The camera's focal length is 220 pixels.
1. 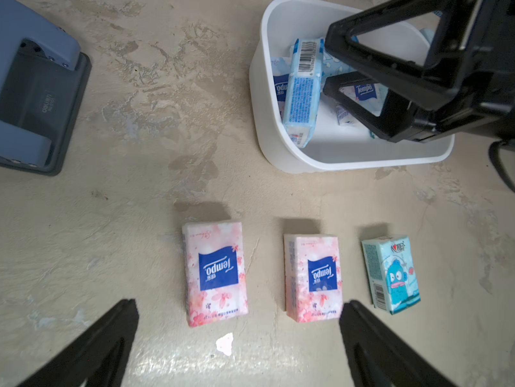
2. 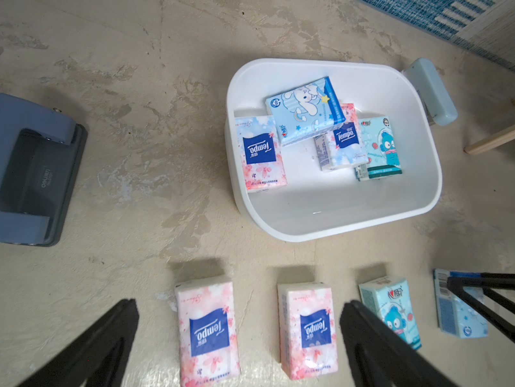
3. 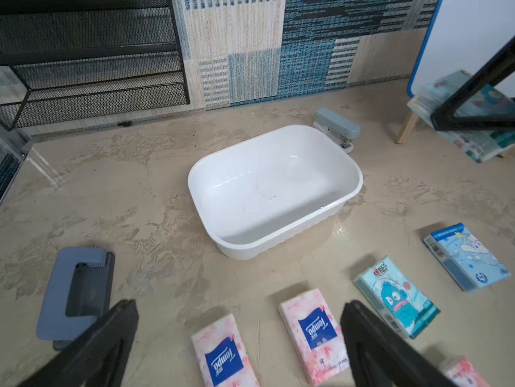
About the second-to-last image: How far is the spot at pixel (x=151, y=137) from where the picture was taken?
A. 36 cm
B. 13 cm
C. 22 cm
C. 22 cm
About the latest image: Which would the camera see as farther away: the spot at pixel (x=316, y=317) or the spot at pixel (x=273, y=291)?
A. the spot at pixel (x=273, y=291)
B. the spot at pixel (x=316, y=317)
A. the spot at pixel (x=273, y=291)
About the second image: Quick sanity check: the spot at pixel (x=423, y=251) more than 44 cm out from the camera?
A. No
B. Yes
A. No
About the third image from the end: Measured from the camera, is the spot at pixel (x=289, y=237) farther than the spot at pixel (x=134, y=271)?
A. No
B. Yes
B. Yes
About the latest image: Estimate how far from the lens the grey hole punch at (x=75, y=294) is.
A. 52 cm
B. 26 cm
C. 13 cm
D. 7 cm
B. 26 cm
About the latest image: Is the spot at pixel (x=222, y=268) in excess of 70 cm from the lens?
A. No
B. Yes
A. No
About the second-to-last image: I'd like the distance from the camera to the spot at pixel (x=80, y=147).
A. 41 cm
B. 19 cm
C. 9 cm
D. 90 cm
B. 19 cm
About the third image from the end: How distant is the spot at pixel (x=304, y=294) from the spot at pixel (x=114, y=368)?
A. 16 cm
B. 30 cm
A. 16 cm
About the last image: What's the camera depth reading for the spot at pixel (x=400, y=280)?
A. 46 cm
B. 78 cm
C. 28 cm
C. 28 cm
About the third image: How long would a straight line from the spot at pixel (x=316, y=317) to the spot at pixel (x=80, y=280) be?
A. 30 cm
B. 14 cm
A. 30 cm
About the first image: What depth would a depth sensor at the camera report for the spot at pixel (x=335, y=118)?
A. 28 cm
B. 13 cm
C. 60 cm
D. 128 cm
A. 28 cm
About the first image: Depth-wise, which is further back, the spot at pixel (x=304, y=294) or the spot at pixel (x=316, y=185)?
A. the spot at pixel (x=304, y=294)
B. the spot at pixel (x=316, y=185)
B. the spot at pixel (x=316, y=185)
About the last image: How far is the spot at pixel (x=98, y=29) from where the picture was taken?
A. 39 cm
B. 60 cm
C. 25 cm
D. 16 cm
A. 39 cm
